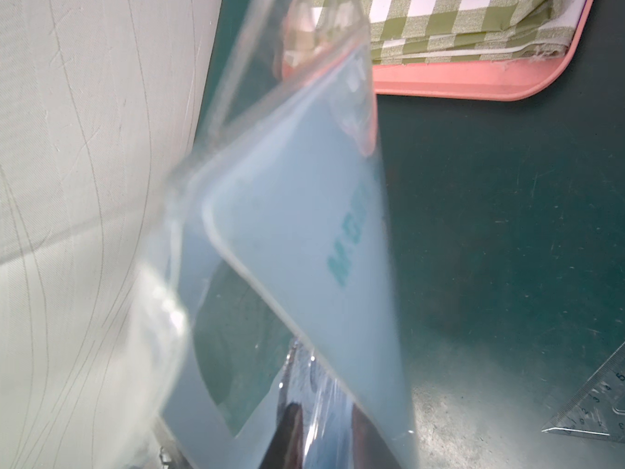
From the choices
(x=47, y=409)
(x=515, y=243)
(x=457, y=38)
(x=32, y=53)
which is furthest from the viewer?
(x=47, y=409)

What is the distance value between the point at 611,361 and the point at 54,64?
66.2 cm

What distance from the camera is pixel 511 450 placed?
0.706ft

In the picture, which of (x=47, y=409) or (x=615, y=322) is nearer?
(x=615, y=322)

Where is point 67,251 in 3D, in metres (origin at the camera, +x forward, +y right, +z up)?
(0.518, -0.397, -0.027)

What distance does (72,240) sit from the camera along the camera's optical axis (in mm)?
518

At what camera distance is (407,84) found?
11.58 inches

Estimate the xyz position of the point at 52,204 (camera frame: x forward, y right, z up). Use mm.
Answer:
(486, -394, 41)

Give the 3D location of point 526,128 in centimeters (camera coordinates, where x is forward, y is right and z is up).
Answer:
(23.0, 16.0, 7.4)

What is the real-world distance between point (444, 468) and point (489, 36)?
325 mm

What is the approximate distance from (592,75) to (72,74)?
594 mm

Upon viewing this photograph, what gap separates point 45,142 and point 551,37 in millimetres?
599

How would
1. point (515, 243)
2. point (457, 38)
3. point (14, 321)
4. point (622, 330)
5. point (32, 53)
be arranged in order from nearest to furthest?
point (622, 330) → point (515, 243) → point (457, 38) → point (32, 53) → point (14, 321)

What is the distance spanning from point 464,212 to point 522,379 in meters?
0.122

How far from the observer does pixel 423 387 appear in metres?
0.261

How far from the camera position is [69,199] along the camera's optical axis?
49.8 centimetres

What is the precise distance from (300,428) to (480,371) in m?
0.210

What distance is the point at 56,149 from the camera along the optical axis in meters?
0.469

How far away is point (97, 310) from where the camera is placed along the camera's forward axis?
1.894 feet

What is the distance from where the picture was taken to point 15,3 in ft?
1.318

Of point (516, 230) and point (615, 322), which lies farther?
point (516, 230)

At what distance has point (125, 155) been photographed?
0.532 m

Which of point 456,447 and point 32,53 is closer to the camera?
point 456,447
